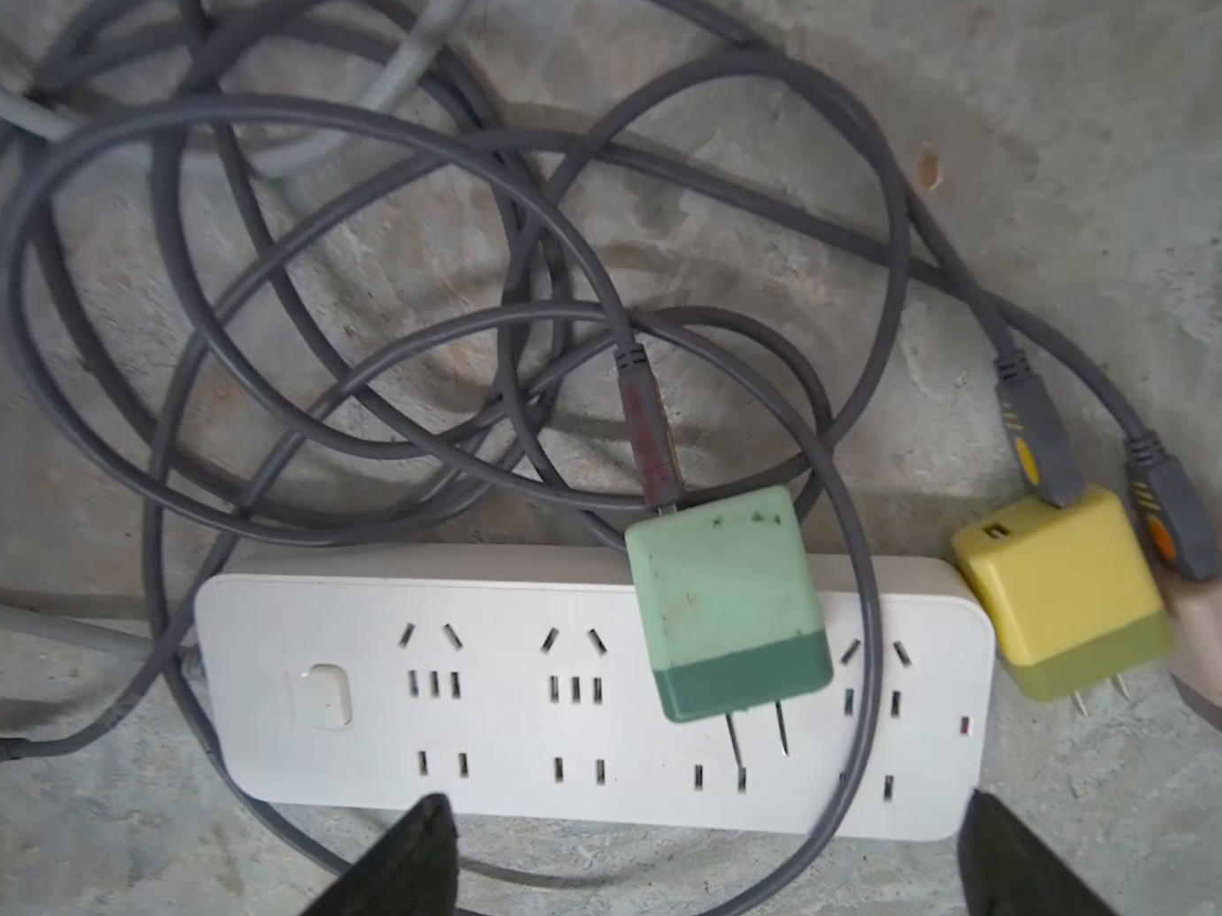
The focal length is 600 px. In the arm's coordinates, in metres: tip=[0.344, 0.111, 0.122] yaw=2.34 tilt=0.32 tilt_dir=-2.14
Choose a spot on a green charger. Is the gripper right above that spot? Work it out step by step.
Green charger: pixel (734, 622)
Going straight down, the gripper lands at: (716, 676)
Error right in the image ≈ 0.003 m
Error up in the image ≈ 0.012 m
Image right, in the arm's axes = (cos(yaw), sin(yaw)) = (cos(2.34), sin(2.34)) = (-0.696, 0.718)
Image up, in the arm's axes = (-sin(yaw), cos(yaw)) = (-0.718, -0.696)
Move = error right × image right + error up × image up = 0.003 × (-0.696, 0.718) + 0.012 × (-0.718, -0.696) = (-0.011, -0.006) m
Goal = tip + move = (0.344, 0.111) + (-0.011, -0.006) = (0.333, 0.105) m
Distance to move = √((-0.011)² + (-0.006)²) = 0.013 m
Lined up (within 0.02 m)? 0.013 < 0.02, so yes
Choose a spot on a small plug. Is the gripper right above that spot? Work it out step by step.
Small plug: pixel (1037, 429)
Going straight down, the gripper lands at: (716, 676)
Error right in the image ≈ 0.083 m
Error up in the image ≈ 0.053 m
Image right, in the arm's axes = (cos(yaw), sin(yaw)) = (cos(2.34), sin(2.34)) = (-0.696, 0.718)
Image up, in the arm's axes = (-sin(yaw), cos(yaw)) = (-0.718, -0.696)
Move = error right × image right + error up × image up = 0.083 × (-0.696, 0.718) + 0.053 × (-0.718, -0.696) = (-0.096, 0.023) m
Goal = tip + move = (0.344, 0.111) + (-0.096, 0.023) = (0.248, 0.134) m
Distance to move = √((-0.096)² + 0.023²) = 0.099 m
Lined up (within 0.02 m)? 0.099 ≥ 0.02, so no
